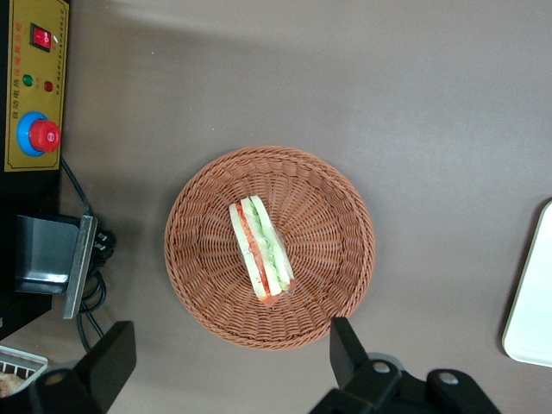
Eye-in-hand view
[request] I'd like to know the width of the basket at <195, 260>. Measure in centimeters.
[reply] around 29.0 cm
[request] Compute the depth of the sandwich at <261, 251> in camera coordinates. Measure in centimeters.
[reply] around 42.2 cm
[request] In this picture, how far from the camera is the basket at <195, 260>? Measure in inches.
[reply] around 19.9 in
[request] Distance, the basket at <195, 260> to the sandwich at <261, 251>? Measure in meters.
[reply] around 0.135 m
